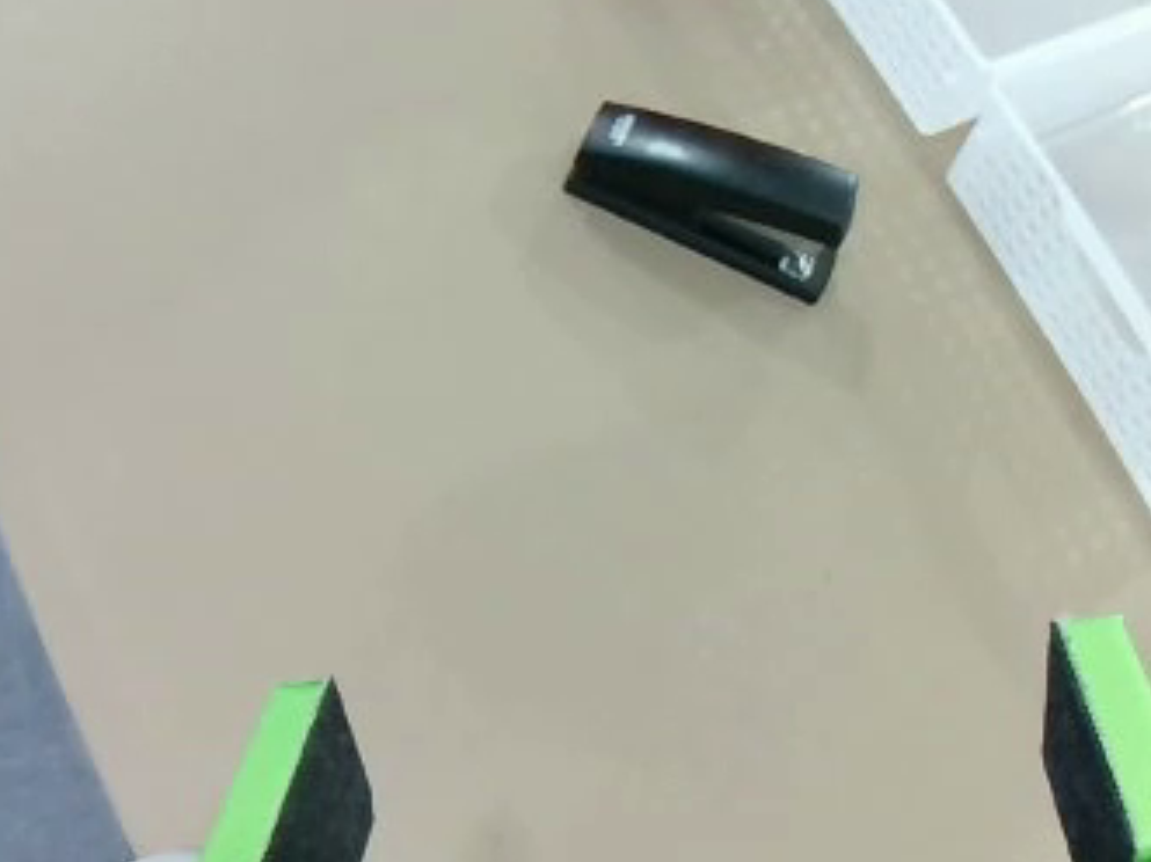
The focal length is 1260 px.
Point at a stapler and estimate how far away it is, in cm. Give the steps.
Position in the image: (714, 203)
Opposite edges: (590, 130), (840, 244)
Size in pixels = √((840 − 590)² + (244 − 130)²) = 275 px
True size ≈ 11.0 cm
Depth = focal length × true size / size in pixels = 1260 × 11.0 / 275 = 50.4 cm
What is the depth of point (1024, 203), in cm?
51.8
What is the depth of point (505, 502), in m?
0.477
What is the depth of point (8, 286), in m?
0.475
